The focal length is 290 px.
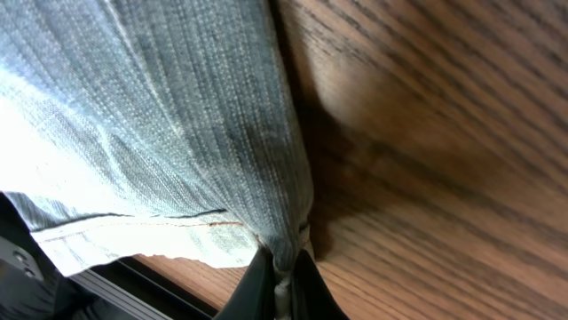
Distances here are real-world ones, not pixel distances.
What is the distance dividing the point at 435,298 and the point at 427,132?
0.244ft

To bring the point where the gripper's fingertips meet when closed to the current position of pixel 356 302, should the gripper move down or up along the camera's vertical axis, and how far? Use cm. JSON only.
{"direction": "down", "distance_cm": 3.1}

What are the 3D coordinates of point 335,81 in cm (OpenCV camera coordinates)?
(1.2, -1.8, 6.7)

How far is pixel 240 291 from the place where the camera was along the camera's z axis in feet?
0.213

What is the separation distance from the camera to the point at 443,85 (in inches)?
2.39

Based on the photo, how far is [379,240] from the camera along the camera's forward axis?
0.323 ft

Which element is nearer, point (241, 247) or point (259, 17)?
point (259, 17)

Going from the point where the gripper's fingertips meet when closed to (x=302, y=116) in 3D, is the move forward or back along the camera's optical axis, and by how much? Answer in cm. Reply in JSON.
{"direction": "back", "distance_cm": 1.9}

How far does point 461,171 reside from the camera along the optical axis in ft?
0.234

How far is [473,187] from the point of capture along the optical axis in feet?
0.240

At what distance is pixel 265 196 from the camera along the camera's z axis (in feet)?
0.281

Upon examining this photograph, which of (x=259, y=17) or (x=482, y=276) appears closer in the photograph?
(x=259, y=17)

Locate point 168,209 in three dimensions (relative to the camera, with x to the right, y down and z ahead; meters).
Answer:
(-0.045, 0.020, 0.115)

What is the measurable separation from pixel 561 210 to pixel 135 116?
4.49 inches

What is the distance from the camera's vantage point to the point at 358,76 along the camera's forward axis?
2.56 inches

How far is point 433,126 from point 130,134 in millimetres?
86

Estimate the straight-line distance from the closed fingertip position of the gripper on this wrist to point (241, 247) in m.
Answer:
0.028

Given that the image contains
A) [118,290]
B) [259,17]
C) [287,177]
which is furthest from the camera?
[118,290]

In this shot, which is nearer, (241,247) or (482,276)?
(482,276)

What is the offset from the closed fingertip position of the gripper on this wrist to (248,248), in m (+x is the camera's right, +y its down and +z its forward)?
(-0.013, 0.001, 0.021)

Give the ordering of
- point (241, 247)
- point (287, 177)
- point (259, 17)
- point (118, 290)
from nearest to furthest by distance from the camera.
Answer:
1. point (259, 17)
2. point (287, 177)
3. point (241, 247)
4. point (118, 290)

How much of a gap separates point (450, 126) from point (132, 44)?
0.079m

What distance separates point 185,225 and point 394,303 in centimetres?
9.3

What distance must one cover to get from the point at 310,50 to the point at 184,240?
0.100m

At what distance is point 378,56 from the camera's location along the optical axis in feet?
0.201

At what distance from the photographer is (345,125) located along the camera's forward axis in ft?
0.244

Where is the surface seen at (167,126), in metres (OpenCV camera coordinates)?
(-0.033, -0.009, 0.083)
